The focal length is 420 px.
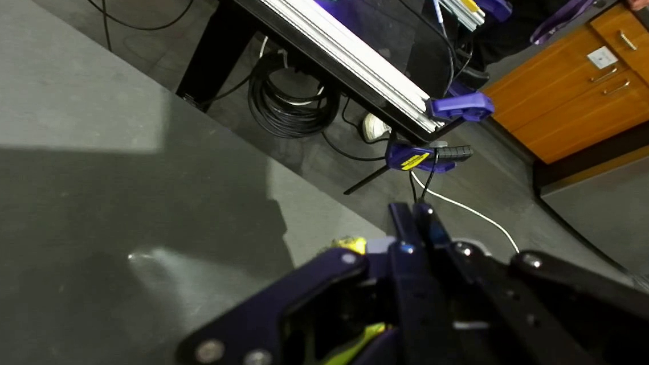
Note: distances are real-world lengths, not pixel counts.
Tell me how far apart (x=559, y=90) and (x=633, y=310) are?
211.2 cm

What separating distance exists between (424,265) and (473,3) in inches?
25.58

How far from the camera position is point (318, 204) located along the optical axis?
302 millimetres

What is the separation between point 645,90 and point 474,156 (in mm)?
754

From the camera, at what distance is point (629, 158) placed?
1.865 meters

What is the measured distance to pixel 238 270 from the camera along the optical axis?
0.252 m

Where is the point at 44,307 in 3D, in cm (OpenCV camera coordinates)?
(-13.0, 5.8, 19.8)

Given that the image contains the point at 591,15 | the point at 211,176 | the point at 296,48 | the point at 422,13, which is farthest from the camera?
the point at 591,15

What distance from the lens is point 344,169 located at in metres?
1.563

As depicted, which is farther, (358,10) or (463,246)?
(358,10)

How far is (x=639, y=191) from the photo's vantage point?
1975 millimetres

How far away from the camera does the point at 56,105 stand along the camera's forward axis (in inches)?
9.25

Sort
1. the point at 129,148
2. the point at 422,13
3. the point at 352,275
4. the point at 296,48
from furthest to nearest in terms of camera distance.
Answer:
the point at 422,13, the point at 296,48, the point at 129,148, the point at 352,275

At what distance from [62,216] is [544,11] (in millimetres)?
1579

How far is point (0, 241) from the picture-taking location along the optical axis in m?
0.199

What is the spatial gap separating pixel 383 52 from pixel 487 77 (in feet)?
1.017

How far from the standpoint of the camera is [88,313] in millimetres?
206

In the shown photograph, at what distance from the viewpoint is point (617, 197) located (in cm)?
205.2

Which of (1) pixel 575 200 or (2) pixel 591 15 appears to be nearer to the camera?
(2) pixel 591 15

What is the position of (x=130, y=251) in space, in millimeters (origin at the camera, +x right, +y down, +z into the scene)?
(-103, 37, 226)

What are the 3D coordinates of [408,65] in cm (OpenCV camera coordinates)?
(11.4, -15.8, 56.3)

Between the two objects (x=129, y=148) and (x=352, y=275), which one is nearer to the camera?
(x=352, y=275)

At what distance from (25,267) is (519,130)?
7.482 feet
